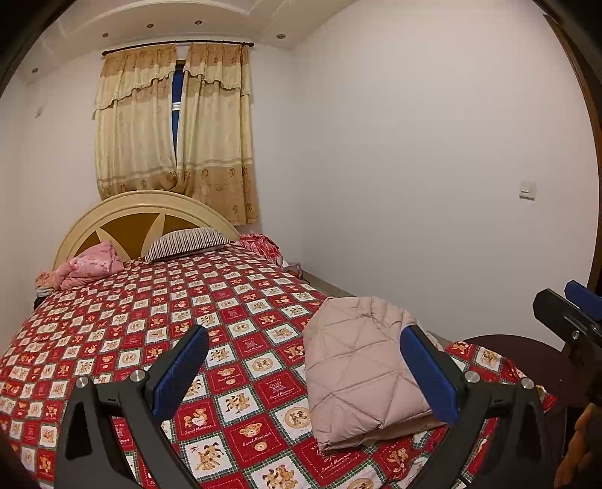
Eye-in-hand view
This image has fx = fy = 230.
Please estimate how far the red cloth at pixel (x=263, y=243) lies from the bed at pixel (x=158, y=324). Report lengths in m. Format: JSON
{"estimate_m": 1.27}
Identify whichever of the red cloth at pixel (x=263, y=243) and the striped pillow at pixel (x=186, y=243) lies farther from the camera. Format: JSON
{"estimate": "red cloth"}
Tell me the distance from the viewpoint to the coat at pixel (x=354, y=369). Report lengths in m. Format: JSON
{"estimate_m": 0.35}
